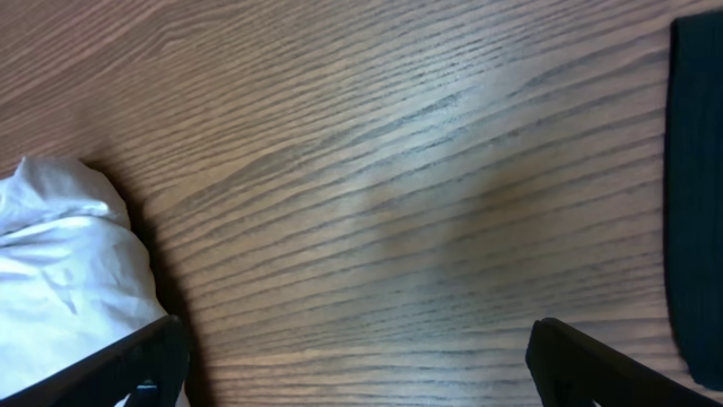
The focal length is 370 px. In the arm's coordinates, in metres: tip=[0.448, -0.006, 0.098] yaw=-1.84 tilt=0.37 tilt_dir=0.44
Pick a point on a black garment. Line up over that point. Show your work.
Black garment: at (694, 143)
Going straight down, the gripper lands at: (408, 239)
Gap right in the picture ≈ 0.121 m
Gap up in the picture ≈ 0.051 m
Picture right, in the arm's axes = (cos(yaw), sin(yaw)) = (cos(-1.84), sin(-1.84)) = (-0.266, -0.964)
Picture up, in the arm's axes = (-sin(yaw), cos(yaw)) = (0.964, -0.266)
Move = gap right × picture right + gap up × picture up = 0.121 × (-0.266, -0.964) + 0.051 × (0.964, -0.266) = (0.017, -0.130) m
New position = tip + move = (0.448, -0.006) + (0.017, -0.130) = (0.465, -0.136) m
Length of the move = √(0.017² + (-0.130)²) = 0.131 m
Already lined up (within 0.02 m)? 0.131 ≥ 0.02, so no
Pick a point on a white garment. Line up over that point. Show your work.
White garment: at (79, 301)
Going straight down, the gripper lands at: (408, 239)
Gap right in the picture ≈ -0.186 m
Gap up in the picture ≈ -0.040 m
Picture right, in the arm's axes = (cos(yaw), sin(yaw)) = (cos(-1.84), sin(-1.84)) = (-0.266, -0.964)
Picture up, in the arm's axes = (-sin(yaw), cos(yaw)) = (0.964, -0.266)
Move = gap right × picture right + gap up × picture up = -0.186 × (-0.266, -0.964) + (-0.040) × (0.964, -0.266) = (0.011, 0.190) m
New position = tip + move = (0.448, -0.006) + (0.011, 0.190) = (0.459, 0.184) m
Length of the move = √(0.011² + 0.190²) = 0.190 m
Already lined up (within 0.02 m)? 0.190 ≥ 0.02, so no
